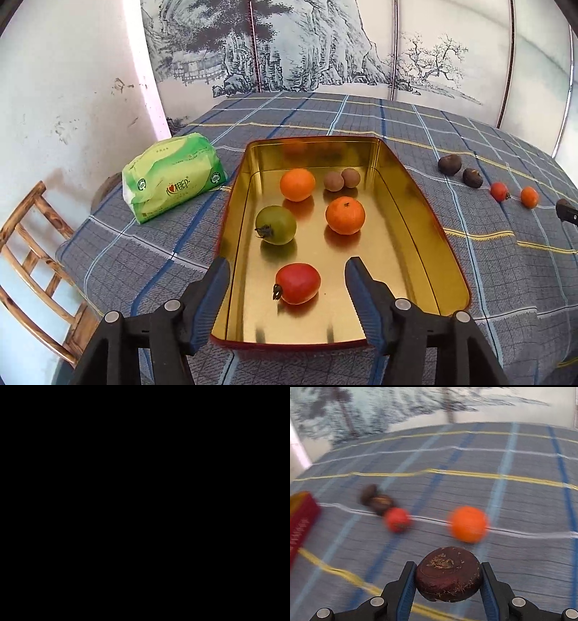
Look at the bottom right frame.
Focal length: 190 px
Query: Kindly provide the distance between the surface at [446, 405] and the dark brown fruit at [448, 579]. (Unit: millimetres) Roughly is fine.
Result: 703 mm
Query: From where this photo was taken, how far away is the dark brown fruit at [448, 579] in millimetres? Roughly is fine.
Result: 95 mm
Query: What's nearer the camera in this picture, the surface at [547, 405] or the surface at [392, 596]?
Result: the surface at [392, 596]
Query: How far is the surface at [446, 405] from where the picture was taken in millimetres? Roughly is fine.
Result: 651 mm
